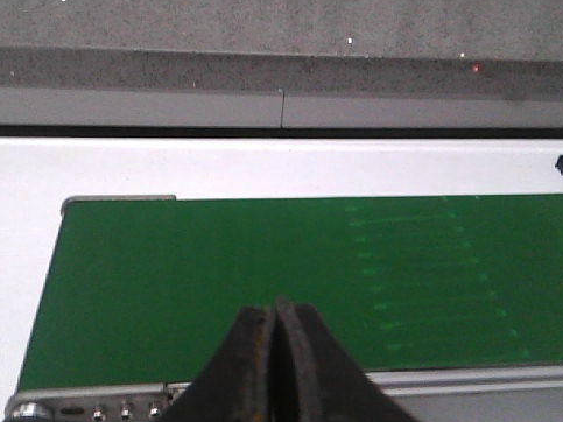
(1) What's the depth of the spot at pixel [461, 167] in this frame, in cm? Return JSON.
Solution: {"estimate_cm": 59.3}
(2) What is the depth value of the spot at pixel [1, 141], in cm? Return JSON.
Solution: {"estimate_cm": 57.0}
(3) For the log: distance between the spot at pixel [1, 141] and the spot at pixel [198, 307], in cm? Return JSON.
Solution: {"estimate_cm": 34.7}
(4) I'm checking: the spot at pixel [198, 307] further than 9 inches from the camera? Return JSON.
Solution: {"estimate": true}
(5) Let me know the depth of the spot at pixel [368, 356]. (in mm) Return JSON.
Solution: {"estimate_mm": 326}
